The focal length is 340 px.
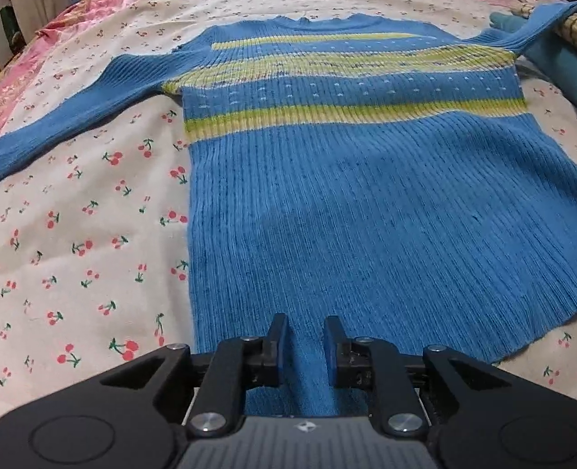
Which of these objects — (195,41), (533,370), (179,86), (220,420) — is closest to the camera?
(220,420)

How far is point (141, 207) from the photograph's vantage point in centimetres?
22.3

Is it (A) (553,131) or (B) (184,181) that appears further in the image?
(A) (553,131)

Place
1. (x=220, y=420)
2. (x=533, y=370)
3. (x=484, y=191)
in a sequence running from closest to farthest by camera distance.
(x=220, y=420)
(x=533, y=370)
(x=484, y=191)

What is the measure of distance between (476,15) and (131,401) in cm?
80.3

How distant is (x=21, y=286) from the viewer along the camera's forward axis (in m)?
0.190

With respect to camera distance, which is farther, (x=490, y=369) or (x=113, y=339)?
(x=113, y=339)

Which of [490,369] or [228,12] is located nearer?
[490,369]

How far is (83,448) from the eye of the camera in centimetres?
4.5

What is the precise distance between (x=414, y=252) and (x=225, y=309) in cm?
11.2

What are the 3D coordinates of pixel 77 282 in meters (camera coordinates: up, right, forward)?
(-0.031, -0.142, 0.191)

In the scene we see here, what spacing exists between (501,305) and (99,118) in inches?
14.24

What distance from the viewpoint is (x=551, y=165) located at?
0.204 metres

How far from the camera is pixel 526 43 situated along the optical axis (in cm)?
27.5

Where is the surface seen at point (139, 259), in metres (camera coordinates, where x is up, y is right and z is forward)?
(-0.015, -0.095, 0.199)

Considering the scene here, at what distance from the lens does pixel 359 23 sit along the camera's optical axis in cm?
38.4

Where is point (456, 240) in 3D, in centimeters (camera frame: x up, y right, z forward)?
(-0.3, 10.3, 18.8)

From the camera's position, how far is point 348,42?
1.108 feet

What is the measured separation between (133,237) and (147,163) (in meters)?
0.067

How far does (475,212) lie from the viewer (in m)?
0.198

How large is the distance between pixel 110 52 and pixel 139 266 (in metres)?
0.372

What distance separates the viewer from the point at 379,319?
0.165 metres

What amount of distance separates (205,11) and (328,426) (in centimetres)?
60.5
